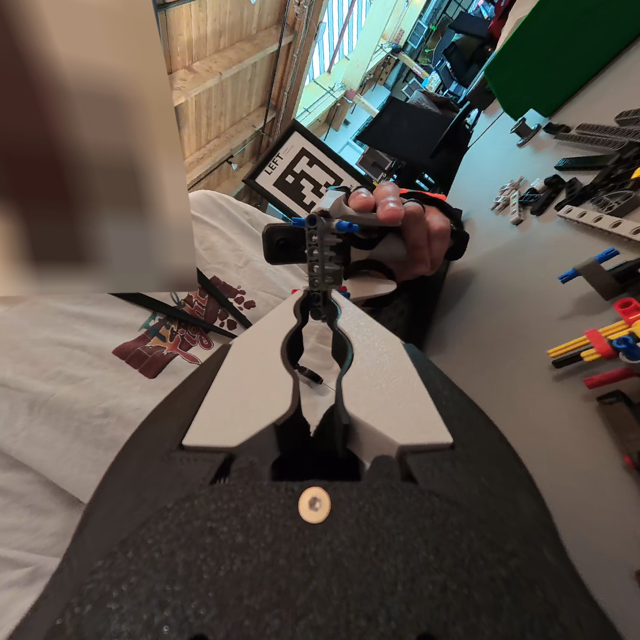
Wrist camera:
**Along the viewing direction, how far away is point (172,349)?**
Around 31.3 cm.

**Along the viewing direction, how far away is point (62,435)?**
Around 24.5 cm.

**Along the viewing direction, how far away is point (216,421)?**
Around 6.9 cm.

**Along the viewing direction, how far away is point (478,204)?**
Around 37.0 cm.

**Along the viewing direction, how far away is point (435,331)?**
Around 26.9 cm.

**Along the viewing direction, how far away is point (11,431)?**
Around 23.5 cm.

